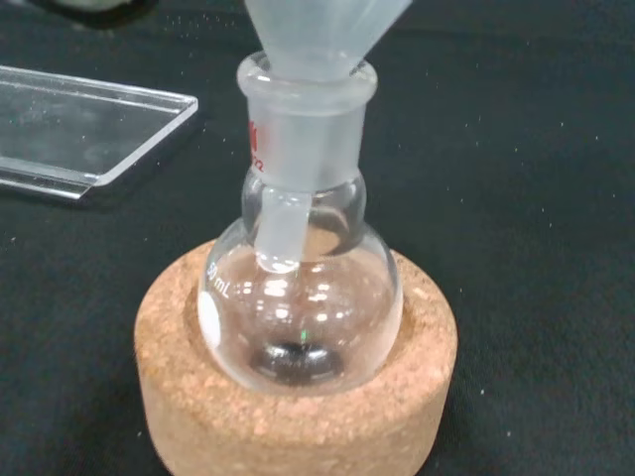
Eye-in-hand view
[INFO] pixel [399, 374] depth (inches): 5.3
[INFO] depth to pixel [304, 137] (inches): 4.5
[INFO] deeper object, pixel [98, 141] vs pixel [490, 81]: pixel [490, 81]
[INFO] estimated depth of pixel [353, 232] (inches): 5.2
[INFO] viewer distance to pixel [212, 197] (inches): 9.9
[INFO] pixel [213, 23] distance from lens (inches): 18.3
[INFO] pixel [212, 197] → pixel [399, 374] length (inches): 5.6
